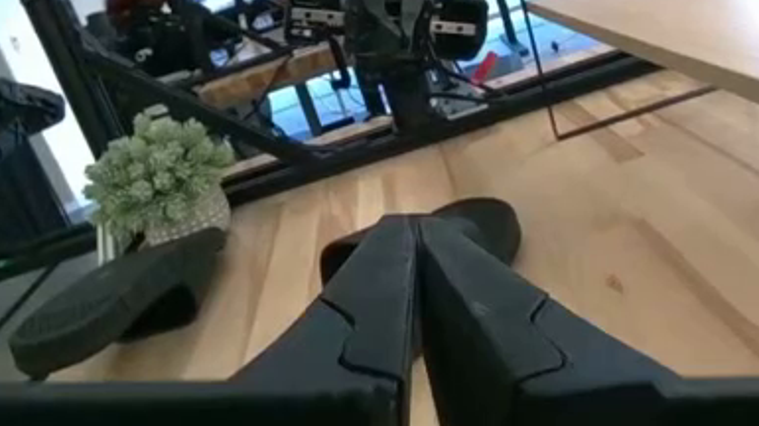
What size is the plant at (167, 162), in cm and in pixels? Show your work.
Real size: about 13.7 cm
Edge pixels: (107, 227), (201, 126)
Apparent size = sqrt((201 - 107)^2 + (227 - 126)^2) = 138 px
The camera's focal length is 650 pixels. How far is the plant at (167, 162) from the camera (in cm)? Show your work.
Distance = focal length * real size / apparent size = 650 * 13.7 / 138 = 64.5 cm
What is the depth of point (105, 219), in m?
0.650
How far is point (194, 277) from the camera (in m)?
0.543
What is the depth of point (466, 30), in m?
0.604
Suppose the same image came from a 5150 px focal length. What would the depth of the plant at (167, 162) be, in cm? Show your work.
Distance = focal length * real size / apparent size = 5150 * 13.7 / 138 = 511.3 cm
